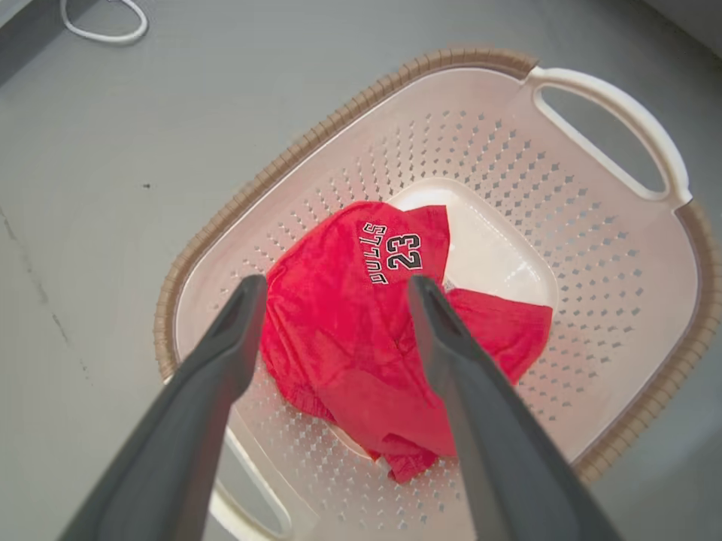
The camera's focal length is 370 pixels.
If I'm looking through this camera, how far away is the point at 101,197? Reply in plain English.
Maybe 412 millimeters.
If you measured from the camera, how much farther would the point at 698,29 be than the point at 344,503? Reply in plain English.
by 71 millimeters
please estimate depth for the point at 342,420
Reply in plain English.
Roughly 285 millimeters.
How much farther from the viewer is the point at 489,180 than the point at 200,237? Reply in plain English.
Depth difference is 91 millimeters.
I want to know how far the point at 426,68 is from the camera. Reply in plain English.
Close to 232 millimeters.
